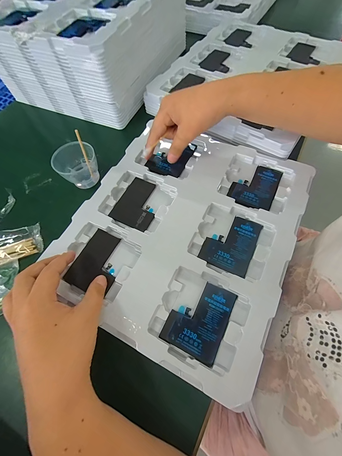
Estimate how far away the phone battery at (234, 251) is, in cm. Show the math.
Endpoints: (240, 217), (220, 269)
Physical span ~ 7.2 cm
Span in pixels = sqrt((240 - 220)**2 + (269 - 217)**2) = 56 px
Focal length ~ 210 px
Distance = focal length * physical span / span in pixels = 210 * 7.2 / 56 = 27.0 cm
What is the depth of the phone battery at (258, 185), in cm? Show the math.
Endpoints: (232, 183), (274, 198)
Physical span ~ 6.6 cm
Span in pixels = sqrt((274 - 232)**2 + (198 - 183)**2) = 45 px
Distance = focal length * physical span / span in pixels = 210 * 6.6 / 45 = 30.8 cm
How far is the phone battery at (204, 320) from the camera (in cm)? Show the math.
Endpoints: (217, 286), (185, 353)
Physical span ~ 8.3 cm
Span in pixels = sqrt((217 - 185)**2 + (353 - 286)**2) = 74 px
Distance = focal length * physical span / span in pixels = 210 * 8.3 / 74 = 23.6 cm
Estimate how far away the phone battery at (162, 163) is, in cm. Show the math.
Endpoints: (144, 164), (194, 152)
Physical span ~ 8.4 cm
Span in pixels = sqrt((194 - 144)**2 + (164 - 152)**2) = 51 px
Distance = focal length * physical span / span in pixels = 210 * 8.4 / 51 = 34.6 cm
